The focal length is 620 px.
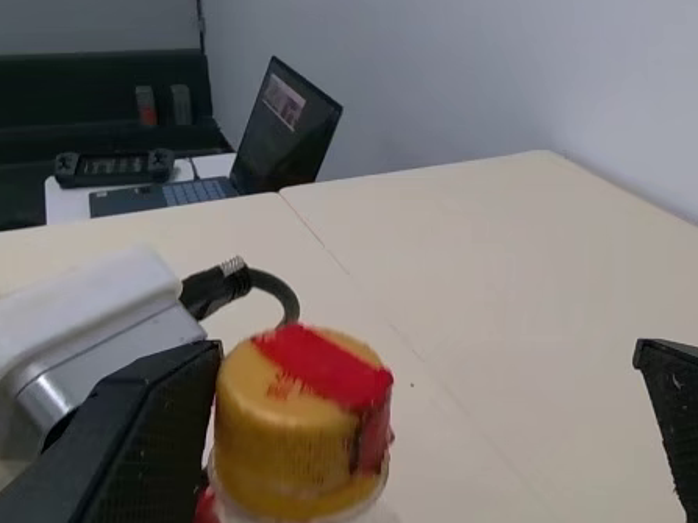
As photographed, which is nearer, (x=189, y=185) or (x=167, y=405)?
(x=167, y=405)

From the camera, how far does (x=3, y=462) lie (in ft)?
0.447

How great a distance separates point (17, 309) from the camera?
12.4 cm

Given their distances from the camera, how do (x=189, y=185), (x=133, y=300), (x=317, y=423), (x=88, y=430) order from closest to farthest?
(x=88, y=430) → (x=317, y=423) → (x=133, y=300) → (x=189, y=185)

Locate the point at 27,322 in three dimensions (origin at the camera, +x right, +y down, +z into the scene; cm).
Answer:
(-6.4, 1.2, 12.3)

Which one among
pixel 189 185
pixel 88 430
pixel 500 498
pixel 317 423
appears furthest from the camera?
pixel 189 185

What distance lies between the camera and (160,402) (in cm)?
7.6

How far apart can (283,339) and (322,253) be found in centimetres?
49.0

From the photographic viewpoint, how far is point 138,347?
0.135 meters

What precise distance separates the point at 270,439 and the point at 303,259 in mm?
499

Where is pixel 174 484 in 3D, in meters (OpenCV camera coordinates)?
(-0.023, 0.029, 0.078)

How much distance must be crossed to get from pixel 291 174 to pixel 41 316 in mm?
819

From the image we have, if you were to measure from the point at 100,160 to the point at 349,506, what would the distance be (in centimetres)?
107.7

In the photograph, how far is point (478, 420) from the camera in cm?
39.8

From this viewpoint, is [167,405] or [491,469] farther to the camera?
[491,469]

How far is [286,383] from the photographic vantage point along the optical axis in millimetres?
98

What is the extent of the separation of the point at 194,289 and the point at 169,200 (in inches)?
33.61

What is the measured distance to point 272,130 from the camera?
0.986 meters

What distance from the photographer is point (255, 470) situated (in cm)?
9.4

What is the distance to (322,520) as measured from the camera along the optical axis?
9.6cm

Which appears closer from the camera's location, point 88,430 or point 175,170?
point 88,430

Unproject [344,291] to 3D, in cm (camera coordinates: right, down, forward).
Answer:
(-0.3, 2.6, 53.9)
